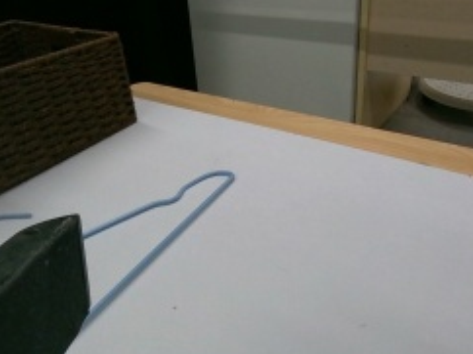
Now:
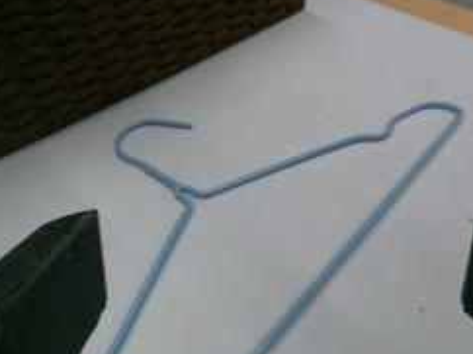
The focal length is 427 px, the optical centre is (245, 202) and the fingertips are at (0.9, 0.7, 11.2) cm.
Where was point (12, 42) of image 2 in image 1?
out of view
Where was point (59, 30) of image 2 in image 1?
out of view
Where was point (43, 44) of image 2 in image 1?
out of view
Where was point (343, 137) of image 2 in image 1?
[143, 204]
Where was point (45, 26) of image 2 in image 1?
out of view
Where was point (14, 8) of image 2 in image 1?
out of view
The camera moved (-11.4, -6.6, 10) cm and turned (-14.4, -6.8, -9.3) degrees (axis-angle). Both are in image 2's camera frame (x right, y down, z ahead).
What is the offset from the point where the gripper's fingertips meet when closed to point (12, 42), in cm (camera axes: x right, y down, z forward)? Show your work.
Same point in image 1: out of view, so can't triangulate
Estimated depth ≈ 28.5 cm
Right of the camera ≈ -15.7 cm
Down from the camera ≈ -10.9 cm
From the fingertips = (right, down, depth) − fingertips = (-15.7, -10.9, 28.5) − (0.9, 0.7, 11.2) = (-16.6, -11.6, 17.3) cm
Between the fingers? no
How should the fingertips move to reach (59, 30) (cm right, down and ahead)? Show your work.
Same point in image 1: out of view, so can't triangulate
Estimated depth ≈ 29.9 cm
Right of the camera ≈ -13.2 cm
Down from the camera ≈ -12.2 cm
From the fingertips = (right, down, depth) − fingertips = (-13.2, -12.2, 29.9) − (0.9, 0.7, 11.2) = (-14.1, -12.9, 18.7) cm
Between the fingers? no
